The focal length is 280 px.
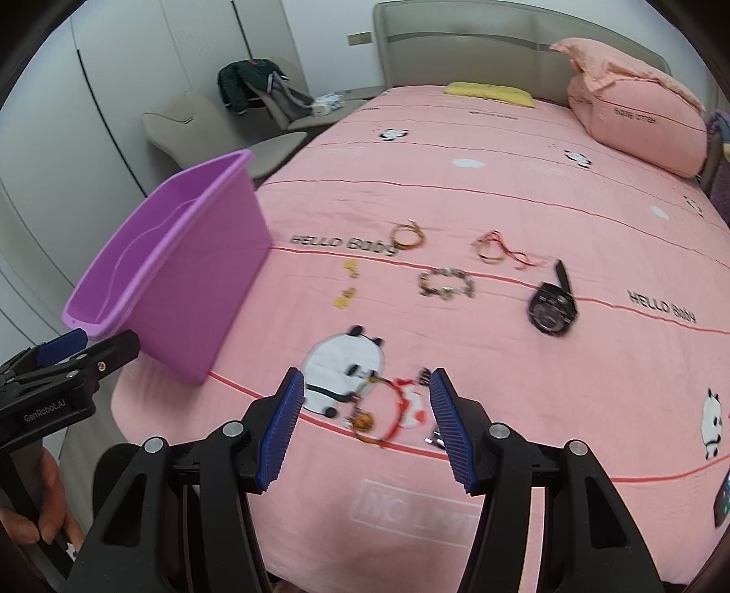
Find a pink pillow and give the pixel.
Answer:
[639,123]

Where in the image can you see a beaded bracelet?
(446,283)

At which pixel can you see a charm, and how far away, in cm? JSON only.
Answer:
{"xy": [383, 415], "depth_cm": 28.0}

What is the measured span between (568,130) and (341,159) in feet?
3.08

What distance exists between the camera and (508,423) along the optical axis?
247 mm

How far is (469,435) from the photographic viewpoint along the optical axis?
77mm

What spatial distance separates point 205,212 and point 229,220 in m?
0.06

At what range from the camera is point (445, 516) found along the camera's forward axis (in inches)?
8.05

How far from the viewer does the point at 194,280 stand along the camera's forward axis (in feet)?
0.99

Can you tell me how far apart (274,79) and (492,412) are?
5.237 ft

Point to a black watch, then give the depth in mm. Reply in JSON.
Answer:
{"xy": [551, 308], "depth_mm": 286}

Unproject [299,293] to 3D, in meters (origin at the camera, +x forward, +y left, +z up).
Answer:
(0.409, 0.100, 0.028)

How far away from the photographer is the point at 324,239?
0.48m

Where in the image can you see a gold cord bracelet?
[409, 236]

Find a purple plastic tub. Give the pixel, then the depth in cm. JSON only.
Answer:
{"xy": [192, 274], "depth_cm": 29.8}

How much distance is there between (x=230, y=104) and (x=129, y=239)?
127.4 cm

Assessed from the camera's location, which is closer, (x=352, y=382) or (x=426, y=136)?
(x=352, y=382)

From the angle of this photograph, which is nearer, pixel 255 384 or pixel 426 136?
pixel 255 384

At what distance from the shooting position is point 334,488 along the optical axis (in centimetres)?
24.1

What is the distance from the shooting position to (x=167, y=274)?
255 mm

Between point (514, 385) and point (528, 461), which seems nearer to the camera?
point (528, 461)

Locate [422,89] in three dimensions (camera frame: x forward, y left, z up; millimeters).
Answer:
(1194, -316, 1255)

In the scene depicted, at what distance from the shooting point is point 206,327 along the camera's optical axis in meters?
0.34
